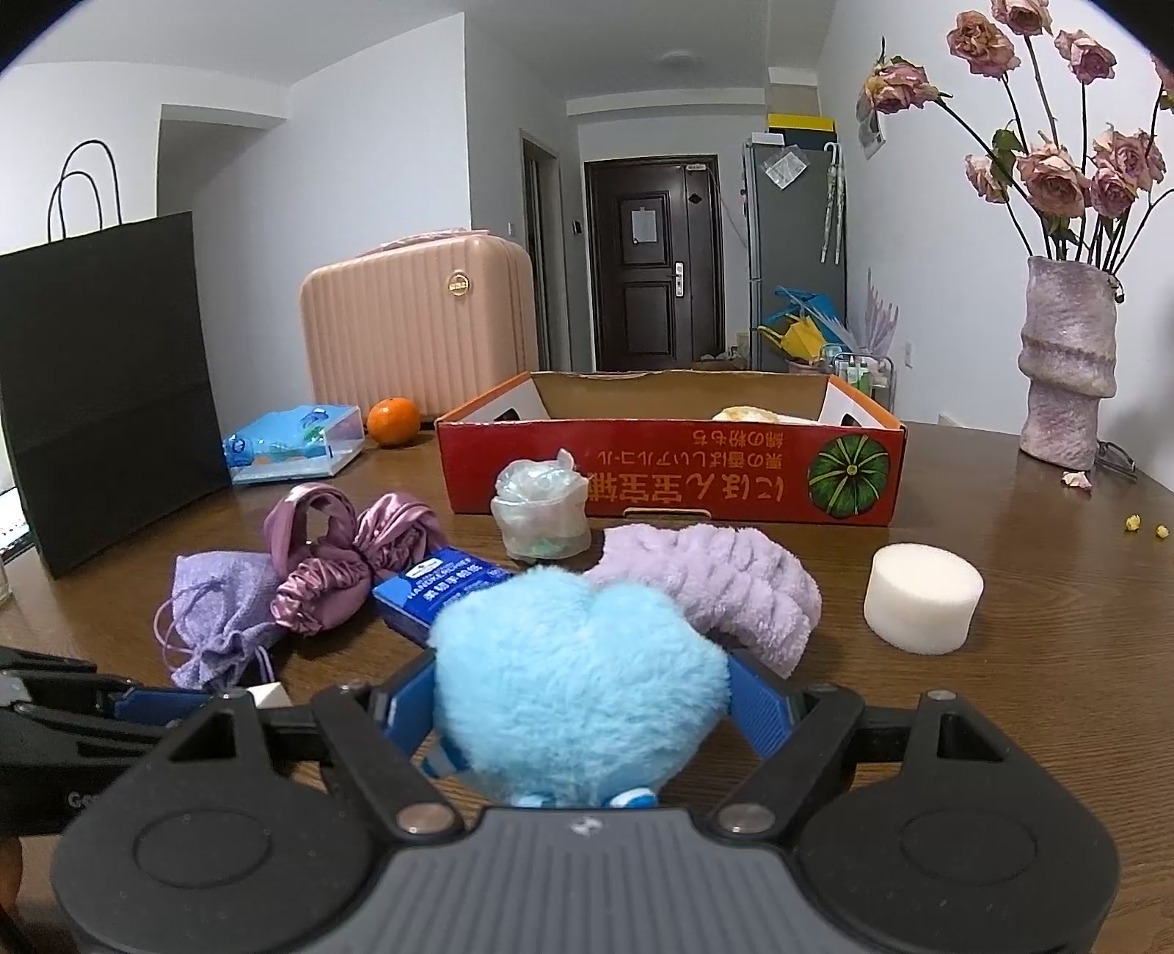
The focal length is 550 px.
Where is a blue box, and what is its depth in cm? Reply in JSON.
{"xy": [409, 601], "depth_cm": 24.7}
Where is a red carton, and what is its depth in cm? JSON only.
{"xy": [650, 448], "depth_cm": 35.0}
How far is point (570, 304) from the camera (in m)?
4.051
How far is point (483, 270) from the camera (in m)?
0.563
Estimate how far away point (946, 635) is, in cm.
21.2
